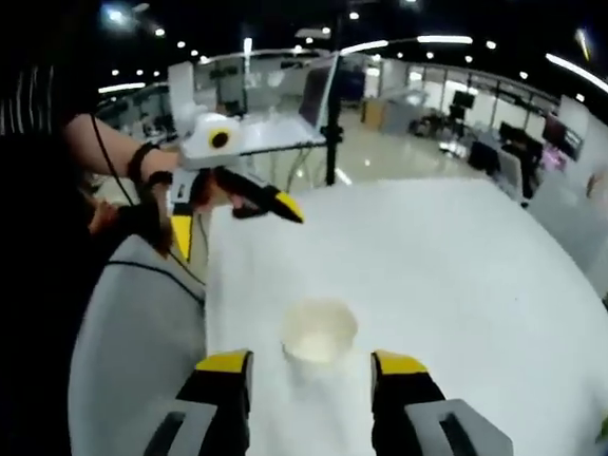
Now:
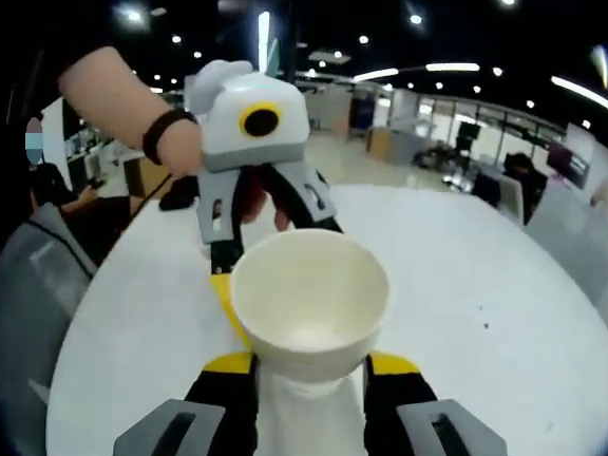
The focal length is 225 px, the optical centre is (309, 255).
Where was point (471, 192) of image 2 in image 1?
[468, 160]
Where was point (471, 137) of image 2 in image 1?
[465, 106]
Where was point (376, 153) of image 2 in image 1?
[371, 124]
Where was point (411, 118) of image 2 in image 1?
[402, 87]
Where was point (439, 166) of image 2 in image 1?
[434, 133]
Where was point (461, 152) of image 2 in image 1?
[456, 120]
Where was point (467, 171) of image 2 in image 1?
[462, 137]
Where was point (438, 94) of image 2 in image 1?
[428, 62]
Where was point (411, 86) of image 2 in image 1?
[400, 55]
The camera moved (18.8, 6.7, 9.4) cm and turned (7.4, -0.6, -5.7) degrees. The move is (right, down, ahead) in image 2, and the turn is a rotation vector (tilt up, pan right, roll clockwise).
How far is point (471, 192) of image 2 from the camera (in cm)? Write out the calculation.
Same point in image 1: (468, 160)
Lens distortion: too large to triangulate
Depth by eye ≈ 325.5 cm
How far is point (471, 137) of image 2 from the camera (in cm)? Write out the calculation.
Same point in image 1: (465, 106)
Lens distortion: too large to triangulate
Depth by eye ≈ 307.2 cm
